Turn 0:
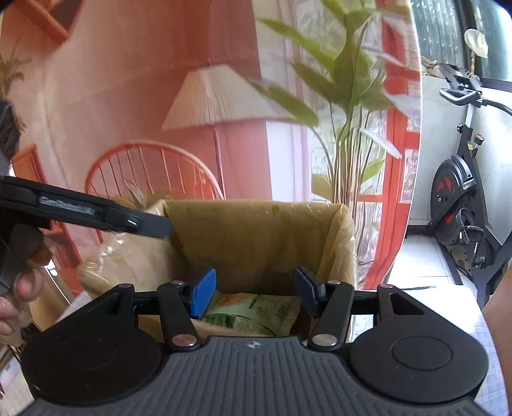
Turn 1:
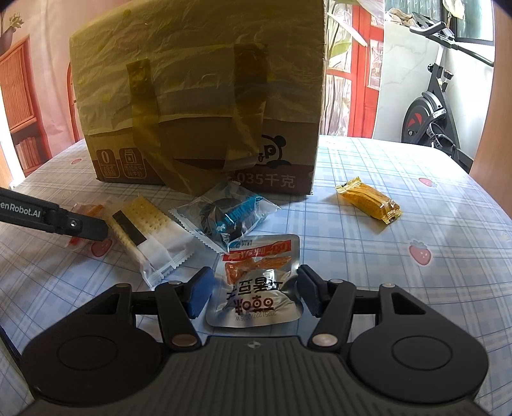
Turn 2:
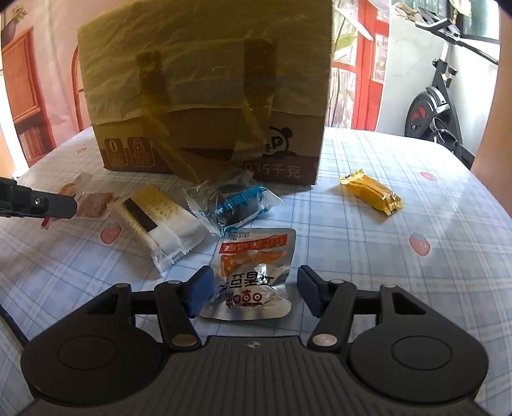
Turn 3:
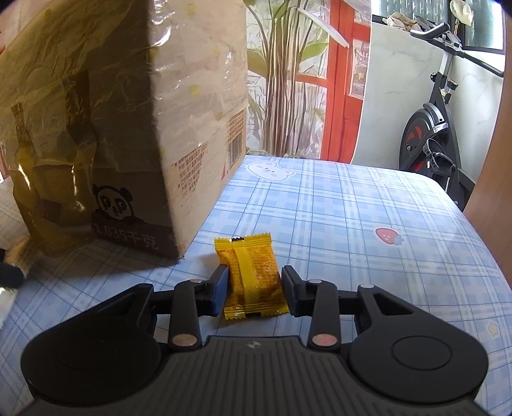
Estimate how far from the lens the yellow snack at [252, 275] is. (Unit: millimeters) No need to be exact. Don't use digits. one hundred twenty-nine millimetres
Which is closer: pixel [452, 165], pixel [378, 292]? pixel [378, 292]
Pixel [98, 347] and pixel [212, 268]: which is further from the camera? pixel [212, 268]
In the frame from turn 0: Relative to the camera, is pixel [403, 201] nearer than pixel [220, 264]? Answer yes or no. no
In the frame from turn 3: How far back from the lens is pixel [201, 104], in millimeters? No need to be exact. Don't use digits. one hundred sixty-nine millimetres
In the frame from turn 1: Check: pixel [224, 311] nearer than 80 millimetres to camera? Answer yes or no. no
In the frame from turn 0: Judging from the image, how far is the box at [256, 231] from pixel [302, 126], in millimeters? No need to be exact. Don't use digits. two hundred seventy-five millimetres
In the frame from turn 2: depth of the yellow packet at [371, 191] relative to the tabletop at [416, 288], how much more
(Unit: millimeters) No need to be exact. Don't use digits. seventy-six millimetres
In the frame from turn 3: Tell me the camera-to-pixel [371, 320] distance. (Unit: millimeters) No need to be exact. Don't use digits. sixty-two millimetres
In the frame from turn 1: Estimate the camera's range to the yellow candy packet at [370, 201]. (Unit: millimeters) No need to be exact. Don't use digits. two hundred twenty-two millimetres
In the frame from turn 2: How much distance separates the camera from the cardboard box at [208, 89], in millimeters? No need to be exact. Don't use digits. two hundred four millimetres
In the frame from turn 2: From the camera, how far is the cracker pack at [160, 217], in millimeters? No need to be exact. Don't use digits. one hundred ninety-five millimetres
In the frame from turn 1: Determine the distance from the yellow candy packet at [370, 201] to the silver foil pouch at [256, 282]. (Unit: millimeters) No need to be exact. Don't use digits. one hundred fifty-six millimetres
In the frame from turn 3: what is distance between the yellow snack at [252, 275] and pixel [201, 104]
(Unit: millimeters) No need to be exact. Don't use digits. one hundred thirty-two millimetres
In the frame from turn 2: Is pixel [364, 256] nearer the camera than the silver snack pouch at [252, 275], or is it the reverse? the silver snack pouch at [252, 275]
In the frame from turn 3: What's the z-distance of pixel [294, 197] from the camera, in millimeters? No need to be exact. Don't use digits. two hundred seventy millimetres
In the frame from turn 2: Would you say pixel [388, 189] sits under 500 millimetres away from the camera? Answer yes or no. yes
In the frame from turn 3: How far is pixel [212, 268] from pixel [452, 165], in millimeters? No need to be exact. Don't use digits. eight hundred fifty millimetres
